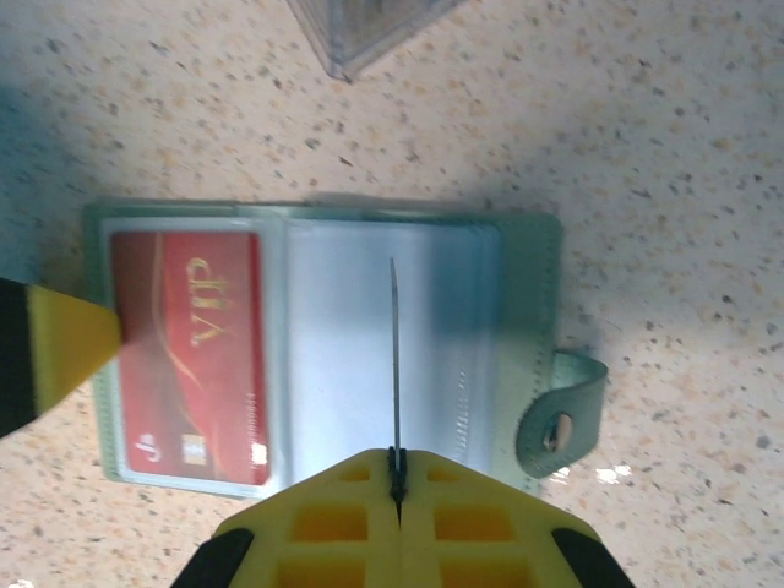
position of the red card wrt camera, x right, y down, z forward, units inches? (-2.7, -0.2, 6.3)
